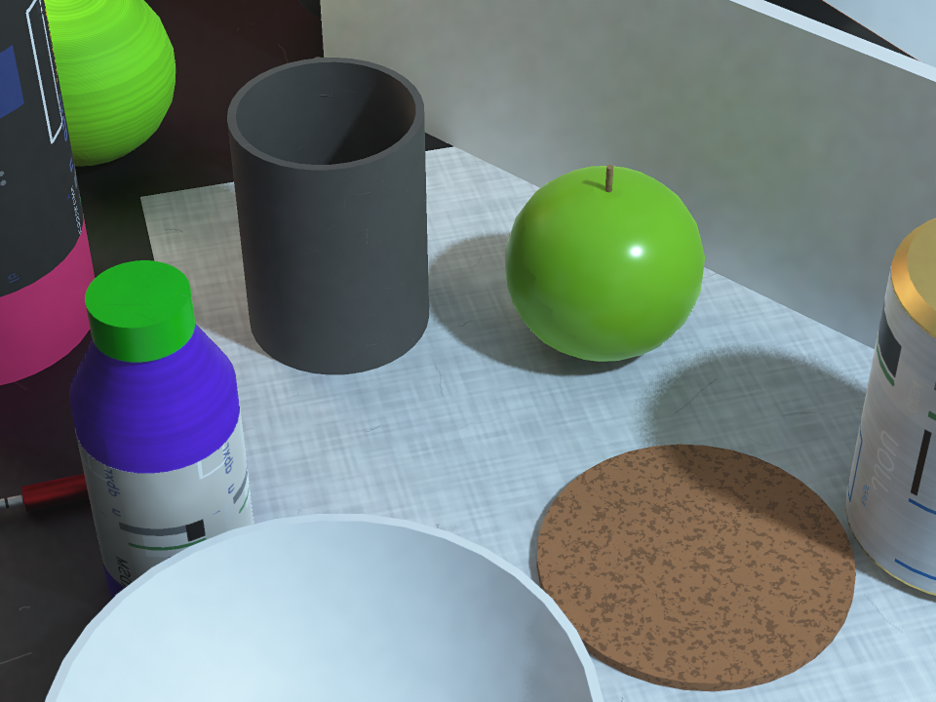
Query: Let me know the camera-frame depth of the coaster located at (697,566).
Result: 23in
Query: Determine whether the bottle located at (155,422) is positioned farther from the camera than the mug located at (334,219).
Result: No
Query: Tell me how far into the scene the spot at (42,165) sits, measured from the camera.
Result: 25in
